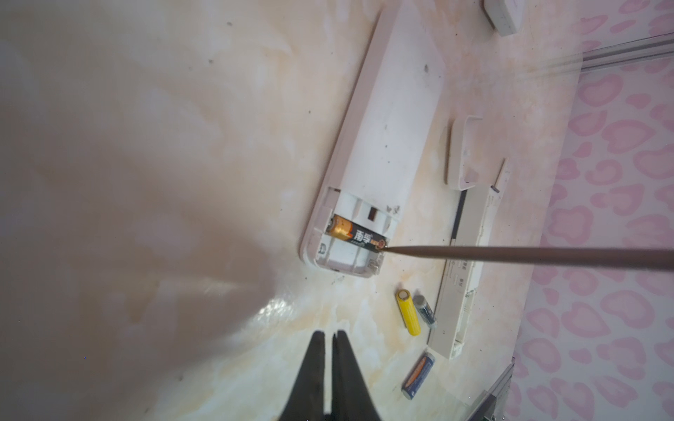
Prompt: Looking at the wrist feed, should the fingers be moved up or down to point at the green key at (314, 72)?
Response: Not visible.

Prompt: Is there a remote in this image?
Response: Yes.

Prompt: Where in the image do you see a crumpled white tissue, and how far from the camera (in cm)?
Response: No crumpled white tissue visible.

